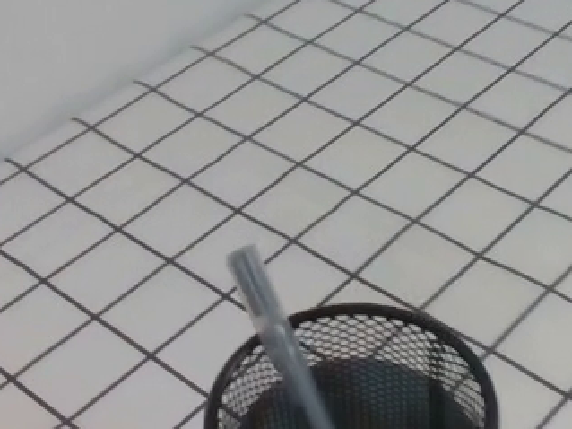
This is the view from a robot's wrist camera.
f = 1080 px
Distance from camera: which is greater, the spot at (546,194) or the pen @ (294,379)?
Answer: The spot at (546,194).
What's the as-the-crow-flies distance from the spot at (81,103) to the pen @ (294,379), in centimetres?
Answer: 34.6 cm.
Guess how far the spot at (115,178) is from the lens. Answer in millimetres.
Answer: 592 mm.
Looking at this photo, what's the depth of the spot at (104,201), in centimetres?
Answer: 57.8 cm.
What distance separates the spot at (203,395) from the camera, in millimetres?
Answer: 470 mm.
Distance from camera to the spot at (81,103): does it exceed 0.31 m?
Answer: Yes.
